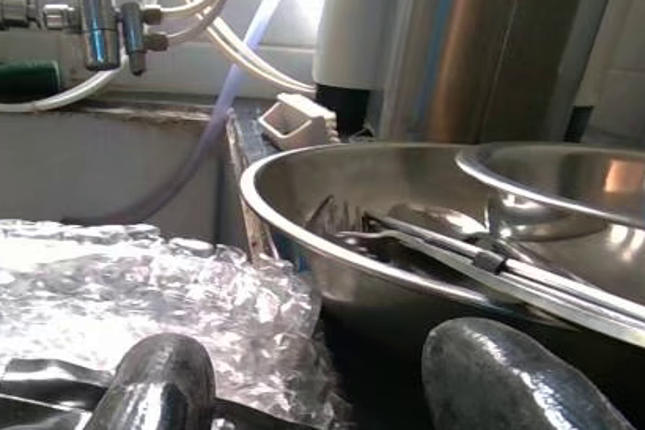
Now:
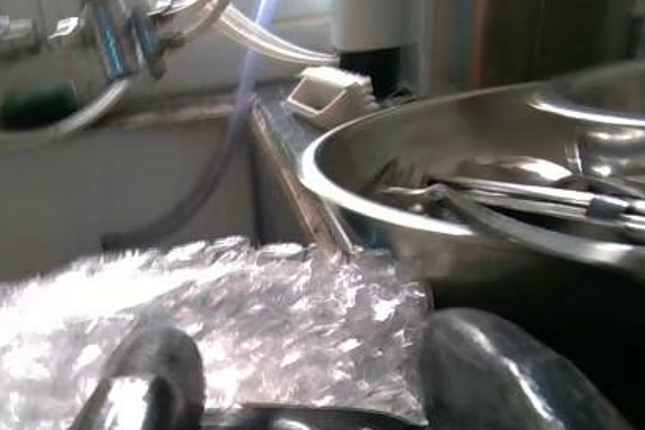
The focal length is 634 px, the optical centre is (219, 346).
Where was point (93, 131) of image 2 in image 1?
[69, 113]
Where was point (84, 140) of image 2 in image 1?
[57, 119]
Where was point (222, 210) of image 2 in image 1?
[183, 211]
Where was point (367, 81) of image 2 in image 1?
[332, 116]
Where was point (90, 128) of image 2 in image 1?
[66, 109]
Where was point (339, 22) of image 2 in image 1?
[320, 57]
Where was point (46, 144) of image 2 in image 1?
[20, 117]
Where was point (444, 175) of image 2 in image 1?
[378, 214]
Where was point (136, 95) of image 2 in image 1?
[117, 88]
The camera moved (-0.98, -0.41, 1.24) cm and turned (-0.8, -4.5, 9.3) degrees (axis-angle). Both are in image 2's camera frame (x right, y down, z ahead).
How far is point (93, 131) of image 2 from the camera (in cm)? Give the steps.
Match in image 1: (69, 113)
Lens distortion: small
Without the rotation = (69, 113) rotated by (0.8, 4.5, -9.3) degrees = (84, 130)
Shift in x = 84 − 93 = -9 px, too small to triangulate
Estimated depth ≈ 51.4 cm
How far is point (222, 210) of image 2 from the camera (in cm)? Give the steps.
Match in image 1: (183, 211)
Lens distortion: small
Without the rotation = (183, 211) rotated by (0.8, 4.5, -9.3) degrees = (211, 206)
Shift in x = 211 − 222 = -11 px
Pixels from centre = 211 − 219 = -8 px
Depth = (focal length × move right − pixels from centre × move ahead) ÷ shift = (634 × (-0.98) − (-8) × 1.24) ÷ (-11) = (-621.32 − (-9.92)) ÷ (-11) = -611.4 ÷ (-11) = 55.6 cm
